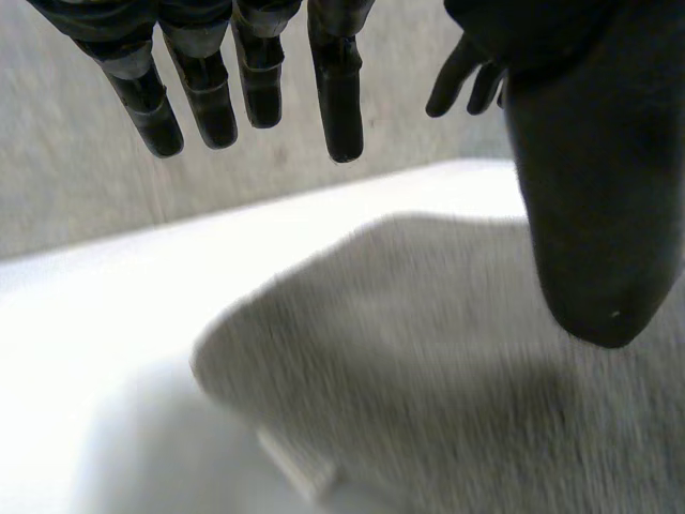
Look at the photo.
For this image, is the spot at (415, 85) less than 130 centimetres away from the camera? yes
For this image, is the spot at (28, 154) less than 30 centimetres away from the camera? no
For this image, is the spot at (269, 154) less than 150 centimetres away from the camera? yes
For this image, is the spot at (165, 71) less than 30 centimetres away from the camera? no
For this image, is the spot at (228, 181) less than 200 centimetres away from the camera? yes
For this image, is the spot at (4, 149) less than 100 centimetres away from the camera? yes
